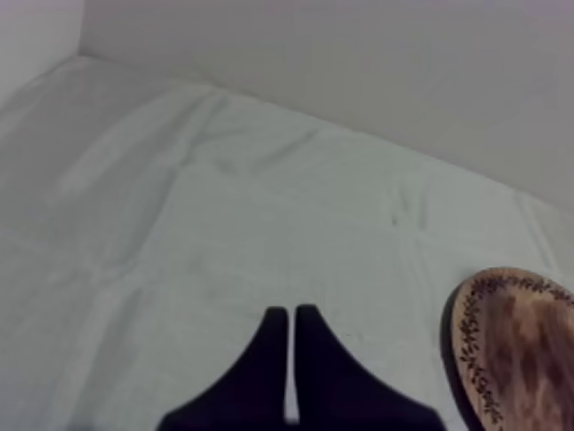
> need distance the plain pale back wall at (414,81) to pixel (409,198)
Give it in inches. Just the number.
7.2
> need distance pixel (519,327) to pixel (193,136)
Give it in inches. Just the number.
16.6
> need distance pixel (96,404) to pixel (400,136)
Give it in inches. Just the number.
21.5
